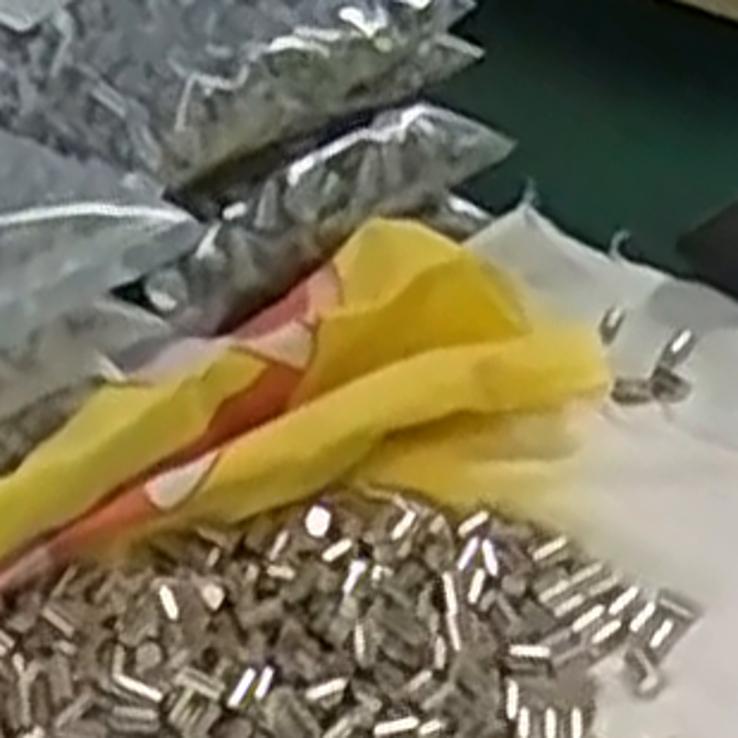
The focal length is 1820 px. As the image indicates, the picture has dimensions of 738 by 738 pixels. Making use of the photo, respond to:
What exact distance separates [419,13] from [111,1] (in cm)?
9.0

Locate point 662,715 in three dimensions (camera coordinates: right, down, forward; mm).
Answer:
(68, 80, 422)

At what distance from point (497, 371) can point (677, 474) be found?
0.178ft

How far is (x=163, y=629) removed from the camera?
0.415 m

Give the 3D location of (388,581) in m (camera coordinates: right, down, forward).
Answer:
(0.005, 0.051, 0.439)

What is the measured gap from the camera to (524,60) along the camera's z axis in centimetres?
76.5

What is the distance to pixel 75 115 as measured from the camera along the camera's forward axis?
1.541 ft

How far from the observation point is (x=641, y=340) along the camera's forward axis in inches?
21.38

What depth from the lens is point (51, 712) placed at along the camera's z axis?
1.292 feet

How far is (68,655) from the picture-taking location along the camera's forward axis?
16.04 inches

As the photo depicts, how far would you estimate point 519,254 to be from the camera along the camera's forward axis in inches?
22.37

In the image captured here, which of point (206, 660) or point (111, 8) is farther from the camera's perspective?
point (111, 8)

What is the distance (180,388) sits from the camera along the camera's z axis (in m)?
0.441

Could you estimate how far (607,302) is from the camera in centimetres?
57.5

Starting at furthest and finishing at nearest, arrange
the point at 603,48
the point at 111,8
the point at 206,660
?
the point at 603,48
the point at 111,8
the point at 206,660

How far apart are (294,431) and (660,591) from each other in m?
0.099

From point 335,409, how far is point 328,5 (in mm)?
124

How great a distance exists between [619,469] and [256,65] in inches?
5.71

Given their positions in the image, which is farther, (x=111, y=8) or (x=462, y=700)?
(x=111, y=8)

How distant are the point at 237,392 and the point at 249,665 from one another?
79mm

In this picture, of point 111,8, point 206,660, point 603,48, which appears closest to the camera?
point 206,660

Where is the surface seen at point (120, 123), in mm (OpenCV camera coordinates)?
(-64, -63, 467)

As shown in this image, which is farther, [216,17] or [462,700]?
[216,17]
